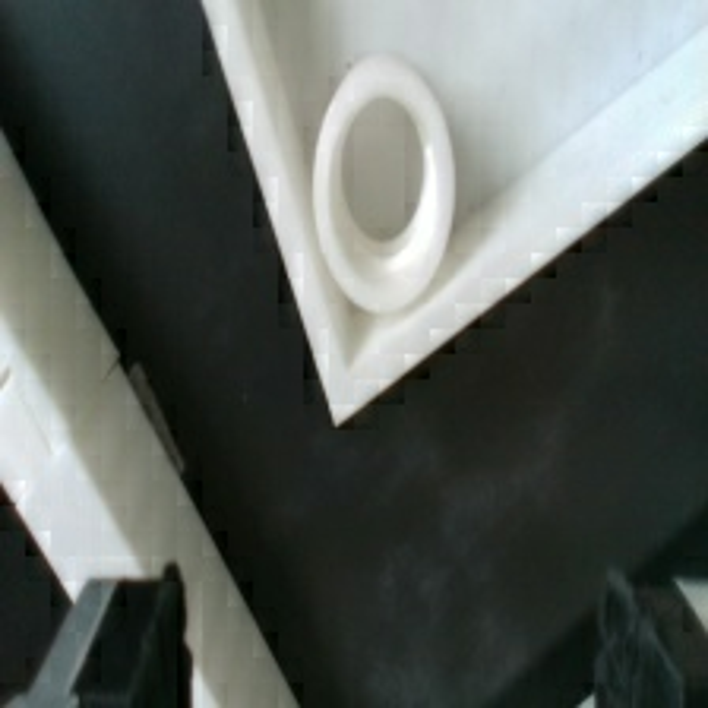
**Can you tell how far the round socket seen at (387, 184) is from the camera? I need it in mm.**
~135 millimetres.

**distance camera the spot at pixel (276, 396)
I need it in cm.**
~15.4 centimetres.

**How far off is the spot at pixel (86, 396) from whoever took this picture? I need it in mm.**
~136 millimetres.

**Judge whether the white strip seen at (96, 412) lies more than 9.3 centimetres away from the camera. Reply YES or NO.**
YES.

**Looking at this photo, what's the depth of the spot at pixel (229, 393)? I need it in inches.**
~6.1 inches.

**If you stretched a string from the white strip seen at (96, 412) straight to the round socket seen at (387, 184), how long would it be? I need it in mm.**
~87 millimetres.

